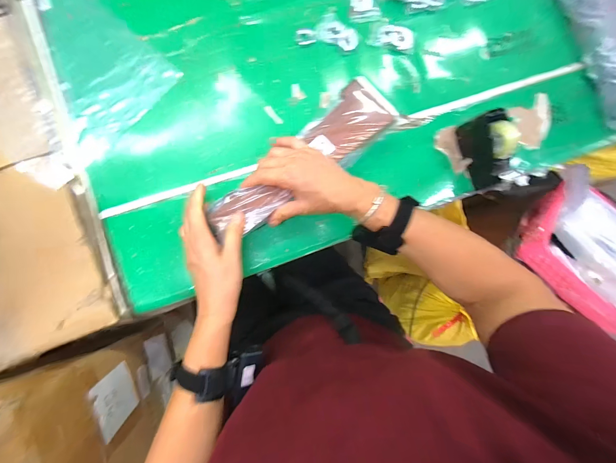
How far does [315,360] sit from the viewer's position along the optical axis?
0.986 feet

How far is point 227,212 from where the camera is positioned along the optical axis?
360 millimetres

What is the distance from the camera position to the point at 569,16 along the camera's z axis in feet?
1.537

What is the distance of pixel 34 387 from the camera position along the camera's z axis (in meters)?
0.296

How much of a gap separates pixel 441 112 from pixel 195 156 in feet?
1.349

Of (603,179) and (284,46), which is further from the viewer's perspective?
(603,179)

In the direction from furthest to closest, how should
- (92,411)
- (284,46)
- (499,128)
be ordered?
(284,46), (499,128), (92,411)

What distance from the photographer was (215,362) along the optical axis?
1.023 feet

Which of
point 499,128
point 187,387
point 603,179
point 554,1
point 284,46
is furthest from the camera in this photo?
point 603,179

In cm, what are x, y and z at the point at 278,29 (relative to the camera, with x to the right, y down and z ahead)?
(-4.8, -32.8, 43.3)

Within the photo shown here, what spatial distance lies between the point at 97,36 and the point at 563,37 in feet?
2.560

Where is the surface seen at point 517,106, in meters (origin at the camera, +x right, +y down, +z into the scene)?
(0.366, -0.217, 0.464)

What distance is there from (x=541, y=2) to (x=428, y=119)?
1.033 ft

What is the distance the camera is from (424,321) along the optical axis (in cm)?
80.9

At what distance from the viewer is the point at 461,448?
16.5cm

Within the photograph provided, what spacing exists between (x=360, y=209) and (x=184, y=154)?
28.2 cm

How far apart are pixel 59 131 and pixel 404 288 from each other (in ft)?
2.941

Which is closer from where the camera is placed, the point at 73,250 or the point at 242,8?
the point at 73,250

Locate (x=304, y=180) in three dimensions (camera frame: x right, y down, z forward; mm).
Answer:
(-4, -63, 334)

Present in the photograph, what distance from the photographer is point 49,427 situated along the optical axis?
0.953 ft

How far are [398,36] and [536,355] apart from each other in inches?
19.06

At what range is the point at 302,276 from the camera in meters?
0.531

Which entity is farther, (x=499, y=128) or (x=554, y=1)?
(x=554, y=1)
